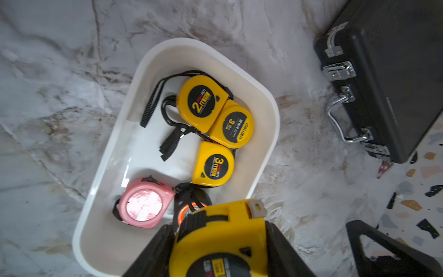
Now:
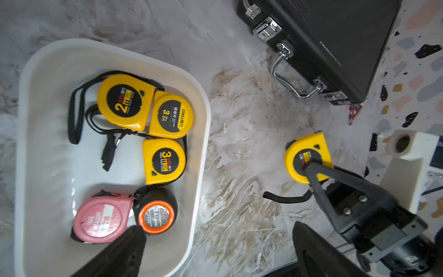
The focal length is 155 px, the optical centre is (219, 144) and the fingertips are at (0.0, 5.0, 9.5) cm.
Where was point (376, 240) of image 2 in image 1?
out of view
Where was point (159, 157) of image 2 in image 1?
[212, 161]
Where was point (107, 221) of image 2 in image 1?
[148, 207]
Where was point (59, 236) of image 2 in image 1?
[103, 208]
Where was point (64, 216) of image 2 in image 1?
[111, 190]
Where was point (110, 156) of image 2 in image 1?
[171, 148]
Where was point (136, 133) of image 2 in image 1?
[199, 132]
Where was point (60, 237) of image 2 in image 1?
[103, 209]
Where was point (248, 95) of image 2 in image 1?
[299, 124]
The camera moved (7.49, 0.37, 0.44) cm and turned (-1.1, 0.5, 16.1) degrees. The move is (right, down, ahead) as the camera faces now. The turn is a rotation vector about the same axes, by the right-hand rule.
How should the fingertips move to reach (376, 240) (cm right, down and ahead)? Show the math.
Match in image 1: out of view, so can't triangulate
Depth ≈ 16.0 cm
Right of the camera ≈ 16.3 cm
Down from the camera ≈ 9.2 cm
Offset = (right, down, depth) − fingertips = (16.3, 9.2, 16.0) − (0.0, 5.0, 9.5) = (16.3, 4.2, 6.5) cm
Would the fingertips close on that exact spot? no
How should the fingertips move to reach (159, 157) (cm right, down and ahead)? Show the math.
Match in image 1: (212, 161)
Lens distortion: small
With the camera's turn undone = (212, 161) rotated by (1.1, -0.5, -16.1) degrees = (215, 159)
Shift in x = 215 − 159 = 56 px
Pixels from centre = 215 − 219 = -4 px
Depth = (focal length × move right − pixels from centre × move ahead) / shift = (155 × 7.49 − (-4) × 0.44) / 56 = (1160.95 − (-1.76)) / 56 = 1162.71 / 56 = 20.8 cm
Right of the camera = (x − centre x) × depth / focal length = (159 − 219) × 20.8 / 155 = -8.1 cm
Down from the camera = (y − centre y) × depth / focal length = (157 − 144) × 20.8 / 155 = 1.7 cm
Offset = (right, down, depth) − fingertips = (-8.1, 1.7, 20.8) − (0.0, 5.0, 9.5) = (-8.1, -3.3, 11.3) cm
Would the fingertips close on that exact spot? no
